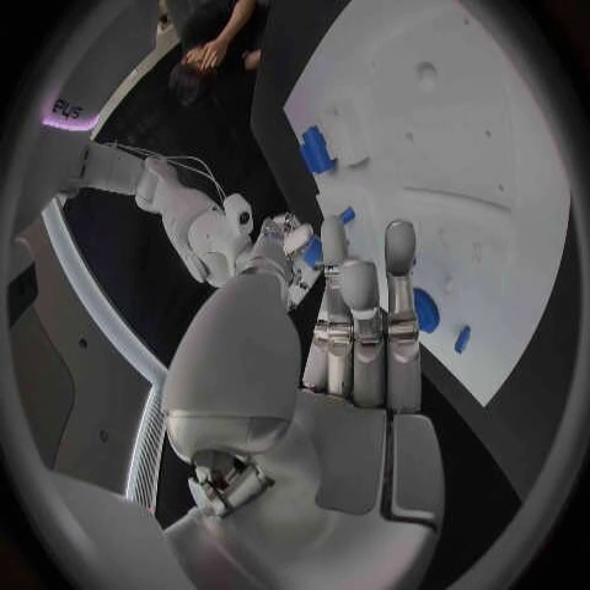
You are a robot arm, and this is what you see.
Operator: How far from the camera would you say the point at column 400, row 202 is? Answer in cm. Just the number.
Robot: 16.0
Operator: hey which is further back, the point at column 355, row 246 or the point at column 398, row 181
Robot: point at column 355, row 246
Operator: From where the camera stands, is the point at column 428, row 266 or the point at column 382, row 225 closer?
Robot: point at column 428, row 266
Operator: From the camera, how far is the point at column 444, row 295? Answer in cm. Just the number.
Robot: 15.6
